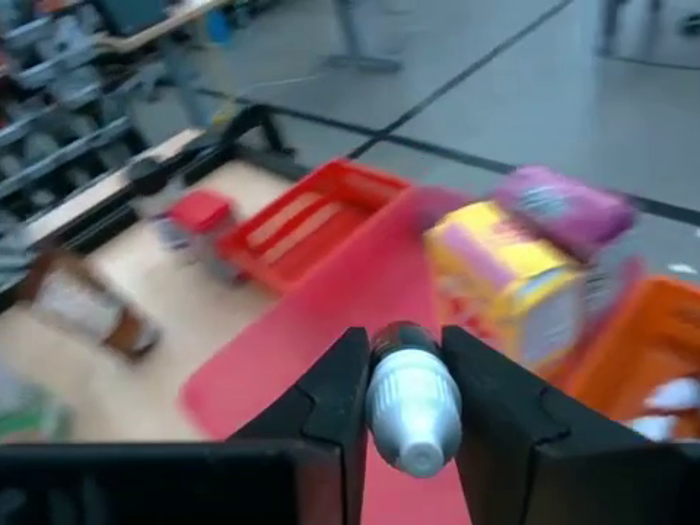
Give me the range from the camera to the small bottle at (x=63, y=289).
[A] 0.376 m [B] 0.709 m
[A] 0.376 m

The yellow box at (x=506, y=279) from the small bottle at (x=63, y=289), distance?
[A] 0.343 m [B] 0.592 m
[A] 0.343 m

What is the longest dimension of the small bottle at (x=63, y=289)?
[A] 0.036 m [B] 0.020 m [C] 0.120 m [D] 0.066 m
[C] 0.120 m

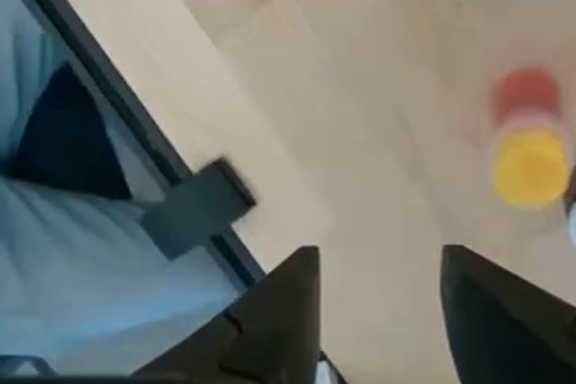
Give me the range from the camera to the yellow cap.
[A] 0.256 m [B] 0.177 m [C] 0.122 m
[C] 0.122 m

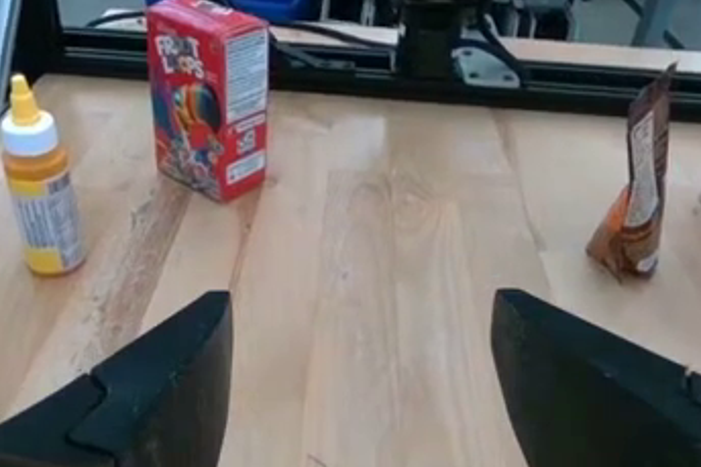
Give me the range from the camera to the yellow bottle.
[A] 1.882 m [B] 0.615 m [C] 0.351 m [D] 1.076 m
[C] 0.351 m

